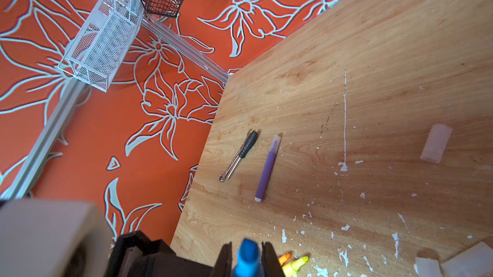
Do we move right or left to line up with the pen cap at (276,140)?

Right.

Do we move right or left to line up with the purple pen?

Right.

how far ahead of the gripper tips is the purple pen along its axis
No need to be exact.

258 mm.

